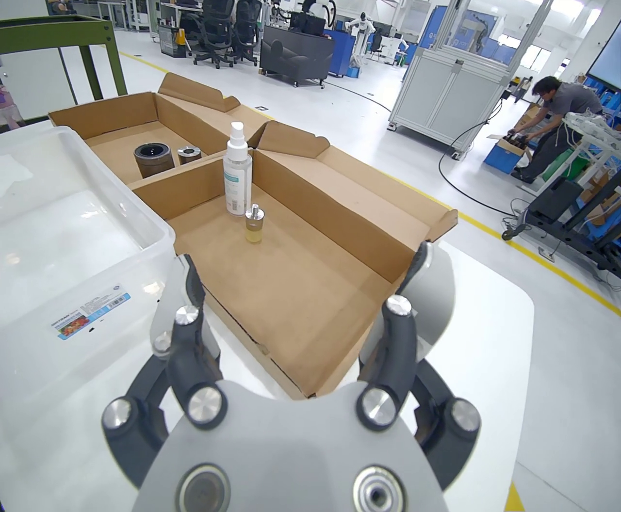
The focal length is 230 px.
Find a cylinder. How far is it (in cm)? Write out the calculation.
Position in the image: (154, 157)
Edge pixels: (137, 163), (170, 151)
Size in pixels = √((170 - 137)² + (163 - 151)²) = 35 px
True size ≈ 5.0 cm
Depth = focal length × true size / size in pixels = 230 × 5.0 / 35 = 32.9 cm
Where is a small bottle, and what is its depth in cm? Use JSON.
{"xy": [255, 216], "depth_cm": 32.6}
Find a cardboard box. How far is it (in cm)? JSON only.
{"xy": [188, 112], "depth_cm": 47.3}
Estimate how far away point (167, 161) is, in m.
0.358
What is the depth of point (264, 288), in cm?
30.7
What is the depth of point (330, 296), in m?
0.317
